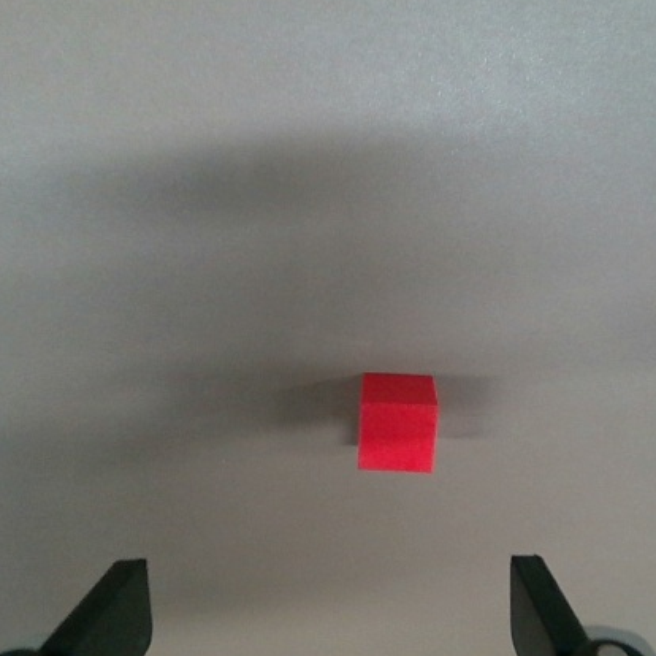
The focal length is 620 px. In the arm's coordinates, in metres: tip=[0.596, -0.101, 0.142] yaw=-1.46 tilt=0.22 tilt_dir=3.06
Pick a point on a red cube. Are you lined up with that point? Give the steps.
Red cube: pixel (396, 403)
Where the gripper would land: (358, 366)
Gap right in the image ≈ 0.018 m
Gap up in the image ≈ -0.006 m
Image right, in the arm's axes = (cos(yaw), sin(yaw)) = (cos(-1.46), sin(-1.46)) = (0.111, -0.994)
Image up, in the arm's axes = (-sin(yaw), cos(yaw)) = (0.994, 0.111)
Move = gap right · image right + gap up · image up = 0.018 · (0.111, -0.994) + (-0.006) · (0.994, 0.111) = (-0.004, -0.019) m
Target = tip + move = (0.596, -0.101) + (-0.004, -0.019) = (0.592, -0.120) m
Length of the move = √((-0.004)² + (-0.019)²) = 0.019 m
Lined up (within 0.02 m)? 0.019 < 0.02, so yes
